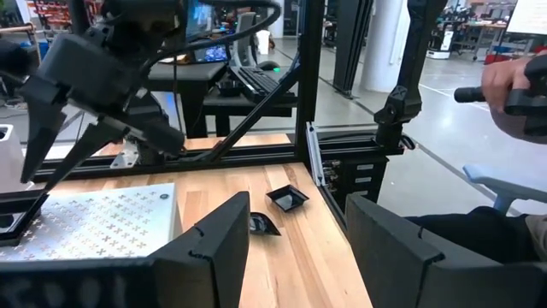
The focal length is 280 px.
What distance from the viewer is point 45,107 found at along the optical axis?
0.767 ft

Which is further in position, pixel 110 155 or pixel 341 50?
pixel 341 50

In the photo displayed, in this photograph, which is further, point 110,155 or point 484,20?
point 484,20

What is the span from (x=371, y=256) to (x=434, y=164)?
9.059 feet

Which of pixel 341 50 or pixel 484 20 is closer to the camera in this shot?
pixel 341 50

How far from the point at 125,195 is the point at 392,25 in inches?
159.91

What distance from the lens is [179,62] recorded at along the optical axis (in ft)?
3.308

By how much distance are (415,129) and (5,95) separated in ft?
17.033

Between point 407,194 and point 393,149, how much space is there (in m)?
1.498

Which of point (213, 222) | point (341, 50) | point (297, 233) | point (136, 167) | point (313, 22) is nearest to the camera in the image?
point (213, 222)

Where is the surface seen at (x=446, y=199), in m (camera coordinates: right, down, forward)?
(1.249, 0.315, 2.011)

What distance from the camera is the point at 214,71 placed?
0.967 metres

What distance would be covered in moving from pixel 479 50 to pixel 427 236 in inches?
293.00

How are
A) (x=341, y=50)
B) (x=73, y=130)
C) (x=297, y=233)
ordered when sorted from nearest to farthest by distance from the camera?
(x=297, y=233) → (x=73, y=130) → (x=341, y=50)

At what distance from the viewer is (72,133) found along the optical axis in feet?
9.864

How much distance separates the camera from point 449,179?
226.7 cm

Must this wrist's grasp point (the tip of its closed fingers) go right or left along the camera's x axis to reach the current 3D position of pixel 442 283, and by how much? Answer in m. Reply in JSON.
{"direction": "right", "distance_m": 0.023}

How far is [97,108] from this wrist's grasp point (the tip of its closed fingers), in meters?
0.234

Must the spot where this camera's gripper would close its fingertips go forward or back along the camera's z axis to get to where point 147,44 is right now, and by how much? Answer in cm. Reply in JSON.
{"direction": "forward", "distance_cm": 15.8}

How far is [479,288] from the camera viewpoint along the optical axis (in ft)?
0.151

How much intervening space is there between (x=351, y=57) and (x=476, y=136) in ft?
5.765

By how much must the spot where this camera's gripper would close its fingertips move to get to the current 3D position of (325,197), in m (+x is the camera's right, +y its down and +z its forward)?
(0.092, 0.065, 0.465)

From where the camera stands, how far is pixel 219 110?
93.9 centimetres

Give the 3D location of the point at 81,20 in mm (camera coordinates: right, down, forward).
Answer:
(-549, -386, 773)

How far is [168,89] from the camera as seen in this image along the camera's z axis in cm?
87.6

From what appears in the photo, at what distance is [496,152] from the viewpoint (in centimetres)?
272.8

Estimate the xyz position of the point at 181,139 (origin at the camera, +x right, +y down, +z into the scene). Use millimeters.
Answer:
(-97, -18, 286)
